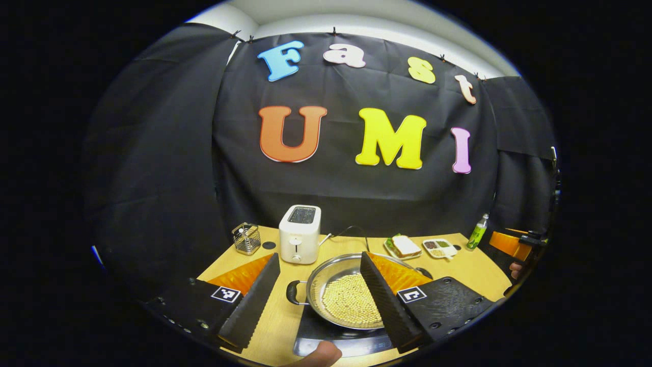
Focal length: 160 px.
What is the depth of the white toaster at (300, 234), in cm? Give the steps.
Real span: about 12.0 cm
Endpoints: (279, 233), (319, 235)
Span in pixels = sqrt((319 - 279)^2 + (235 - 233)^2) = 40 px
Depth = focal length * real span / span in pixels = 160 * 12.0 / 40 = 48.0 cm
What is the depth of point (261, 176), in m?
0.750
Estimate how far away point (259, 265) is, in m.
0.117
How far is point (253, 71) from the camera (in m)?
0.624
